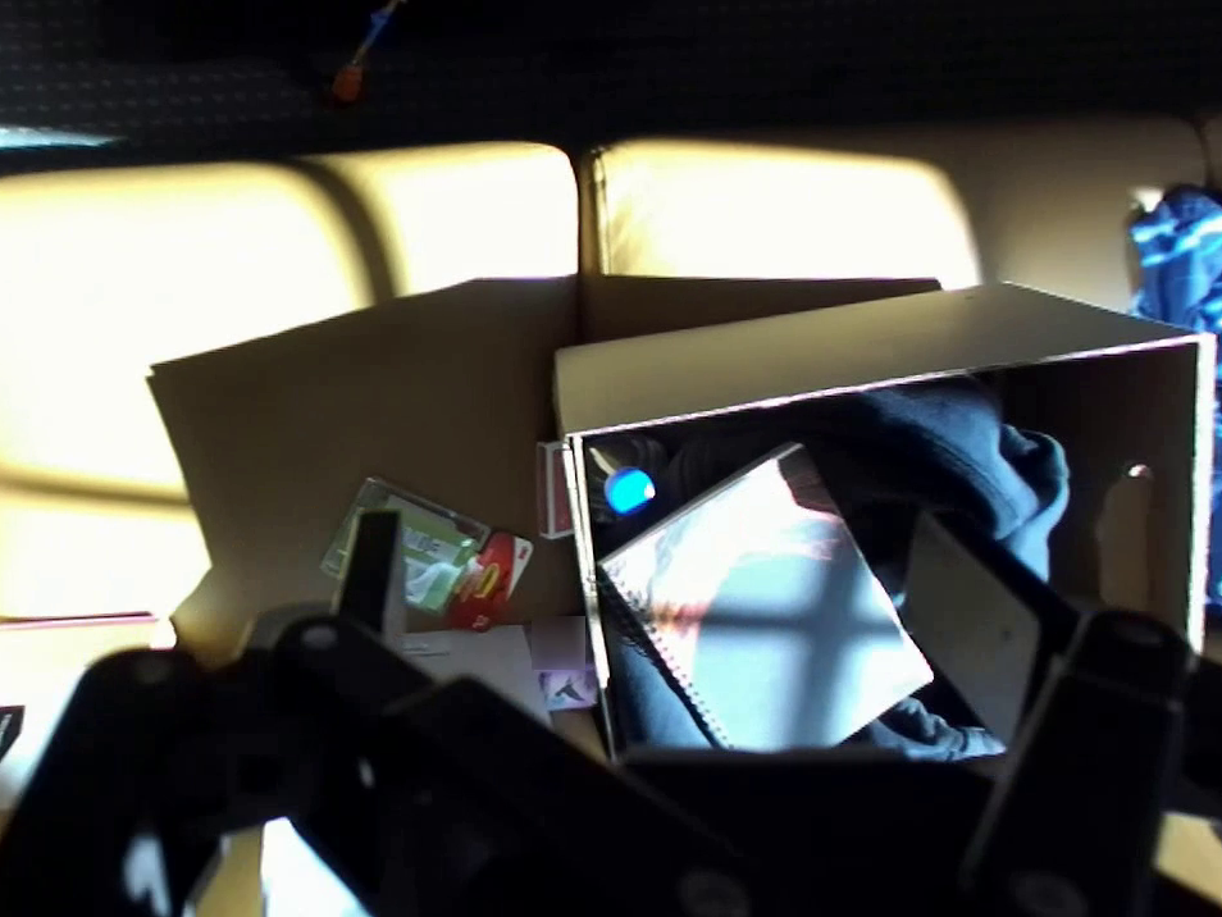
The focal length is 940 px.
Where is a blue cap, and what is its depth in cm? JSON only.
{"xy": [628, 487], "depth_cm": 62.6}
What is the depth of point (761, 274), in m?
0.826
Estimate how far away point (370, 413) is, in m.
0.830
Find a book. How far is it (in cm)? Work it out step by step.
Location: (753, 600)
Endpoints: (673, 679), (863, 560)
Apparent size = √((863 - 673)² + (679 - 560)²) = 224 px
Real size ≈ 15.2 cm
Depth = focal length × real size / apparent size = 940 × 15.2 / 224 = 63.8 cm
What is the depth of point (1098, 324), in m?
0.604
